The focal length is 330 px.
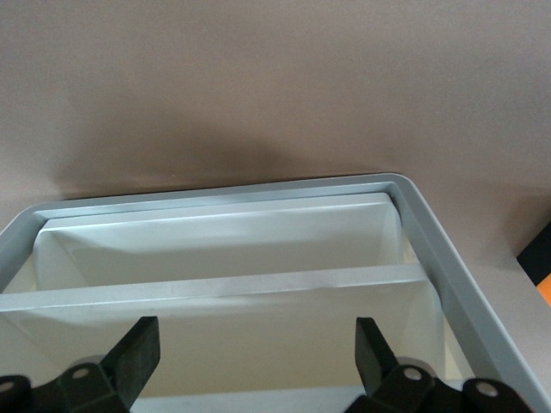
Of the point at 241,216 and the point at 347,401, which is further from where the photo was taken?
the point at 241,216

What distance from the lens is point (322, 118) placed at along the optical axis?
0.712 ft

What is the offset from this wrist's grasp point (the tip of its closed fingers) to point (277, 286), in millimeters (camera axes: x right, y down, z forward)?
(10, -21, 17)

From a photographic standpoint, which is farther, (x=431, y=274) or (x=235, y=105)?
(x=235, y=105)

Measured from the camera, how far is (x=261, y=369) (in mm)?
241

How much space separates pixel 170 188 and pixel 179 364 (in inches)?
4.98

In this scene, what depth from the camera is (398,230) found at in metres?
0.223

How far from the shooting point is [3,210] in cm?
26.6

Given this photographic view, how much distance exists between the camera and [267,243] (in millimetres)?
261

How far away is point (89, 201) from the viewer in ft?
0.804

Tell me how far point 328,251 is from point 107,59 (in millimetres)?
200

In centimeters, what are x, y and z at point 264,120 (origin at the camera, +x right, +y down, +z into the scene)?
(-0.9, -5.9, 21.8)

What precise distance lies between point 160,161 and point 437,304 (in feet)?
0.650

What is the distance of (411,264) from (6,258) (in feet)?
0.823

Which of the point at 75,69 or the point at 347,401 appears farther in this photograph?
the point at 75,69

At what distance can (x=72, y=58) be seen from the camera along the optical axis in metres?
0.193

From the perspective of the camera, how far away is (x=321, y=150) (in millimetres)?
232

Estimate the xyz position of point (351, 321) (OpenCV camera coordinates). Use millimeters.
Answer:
(45, 68, 202)

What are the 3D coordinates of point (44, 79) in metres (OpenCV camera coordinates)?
(-0.142, -0.079, 0.201)

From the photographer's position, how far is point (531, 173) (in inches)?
9.55

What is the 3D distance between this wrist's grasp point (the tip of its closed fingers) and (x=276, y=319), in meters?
0.037

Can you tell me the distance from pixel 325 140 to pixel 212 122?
7.6 cm

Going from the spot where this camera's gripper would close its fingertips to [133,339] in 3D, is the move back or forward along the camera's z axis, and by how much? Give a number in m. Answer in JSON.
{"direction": "back", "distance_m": 0.035}

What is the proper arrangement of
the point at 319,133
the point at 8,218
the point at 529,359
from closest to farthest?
1. the point at 319,133
2. the point at 8,218
3. the point at 529,359

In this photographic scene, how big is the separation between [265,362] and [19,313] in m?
0.153

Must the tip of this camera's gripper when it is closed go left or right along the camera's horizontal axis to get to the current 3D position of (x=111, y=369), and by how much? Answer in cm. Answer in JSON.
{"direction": "left", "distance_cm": 4.8}

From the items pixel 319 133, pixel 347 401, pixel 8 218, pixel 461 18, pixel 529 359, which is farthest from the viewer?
pixel 529 359
